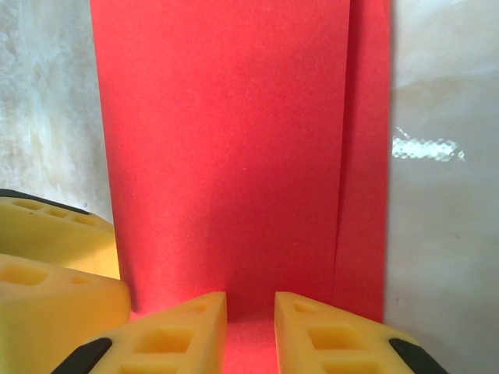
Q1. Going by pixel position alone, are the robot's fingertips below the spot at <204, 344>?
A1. no

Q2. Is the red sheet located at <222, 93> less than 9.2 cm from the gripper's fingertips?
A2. yes

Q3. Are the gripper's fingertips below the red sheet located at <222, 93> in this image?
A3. yes

